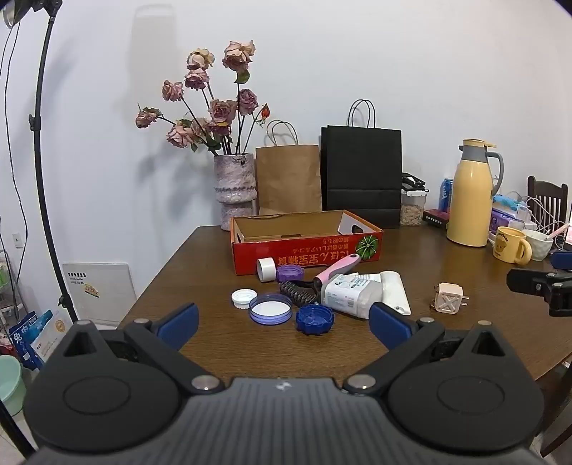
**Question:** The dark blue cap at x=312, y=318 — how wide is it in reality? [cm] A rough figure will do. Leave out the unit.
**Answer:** 5

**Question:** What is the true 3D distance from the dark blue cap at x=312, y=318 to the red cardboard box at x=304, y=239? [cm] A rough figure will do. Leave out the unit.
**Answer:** 20

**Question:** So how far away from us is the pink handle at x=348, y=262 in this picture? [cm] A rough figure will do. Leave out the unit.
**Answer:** 48

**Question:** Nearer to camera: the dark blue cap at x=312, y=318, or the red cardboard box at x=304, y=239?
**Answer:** dark blue cap

